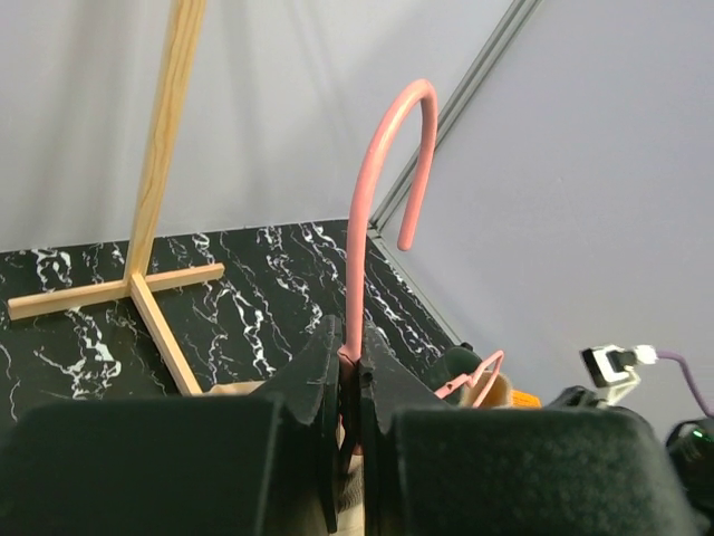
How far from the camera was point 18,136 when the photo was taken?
45.4 cm

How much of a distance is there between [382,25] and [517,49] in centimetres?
30.2

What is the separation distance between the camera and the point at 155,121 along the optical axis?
427mm

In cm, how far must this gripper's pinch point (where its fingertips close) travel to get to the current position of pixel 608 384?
37.5

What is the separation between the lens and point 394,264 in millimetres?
949

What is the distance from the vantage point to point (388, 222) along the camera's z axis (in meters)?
1.041

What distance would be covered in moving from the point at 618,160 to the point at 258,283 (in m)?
0.623

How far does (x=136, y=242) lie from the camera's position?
526mm

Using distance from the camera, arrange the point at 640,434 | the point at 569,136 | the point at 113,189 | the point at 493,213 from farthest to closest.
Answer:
1. the point at 493,213
2. the point at 569,136
3. the point at 113,189
4. the point at 640,434

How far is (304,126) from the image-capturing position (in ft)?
2.257

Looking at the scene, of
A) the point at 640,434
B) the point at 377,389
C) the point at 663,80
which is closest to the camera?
the point at 640,434

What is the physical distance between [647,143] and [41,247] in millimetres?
896

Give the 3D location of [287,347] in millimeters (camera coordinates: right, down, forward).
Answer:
(-108, 114, 657)

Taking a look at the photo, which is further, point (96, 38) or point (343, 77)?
point (343, 77)

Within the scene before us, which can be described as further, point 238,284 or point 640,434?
point 238,284

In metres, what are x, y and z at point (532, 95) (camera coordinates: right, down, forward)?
(0.314, -0.318, 0.777)

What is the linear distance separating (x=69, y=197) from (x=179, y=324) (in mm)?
210

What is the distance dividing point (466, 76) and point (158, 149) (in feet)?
2.025

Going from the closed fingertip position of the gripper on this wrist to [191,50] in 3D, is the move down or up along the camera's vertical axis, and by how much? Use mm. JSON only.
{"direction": "up", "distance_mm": 222}

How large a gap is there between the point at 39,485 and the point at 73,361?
567mm

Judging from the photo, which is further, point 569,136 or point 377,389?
point 569,136

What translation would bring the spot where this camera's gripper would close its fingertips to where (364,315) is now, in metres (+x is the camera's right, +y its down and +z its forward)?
(0.012, 0.059, 0.639)

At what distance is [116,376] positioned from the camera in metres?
0.510

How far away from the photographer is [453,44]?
74.5cm

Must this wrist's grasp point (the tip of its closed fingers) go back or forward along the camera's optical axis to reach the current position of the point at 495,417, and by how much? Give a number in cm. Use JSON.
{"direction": "back", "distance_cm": 11.4}

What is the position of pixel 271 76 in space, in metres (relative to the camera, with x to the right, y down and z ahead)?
(-0.117, -0.263, 0.582)

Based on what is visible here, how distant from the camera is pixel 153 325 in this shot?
538mm
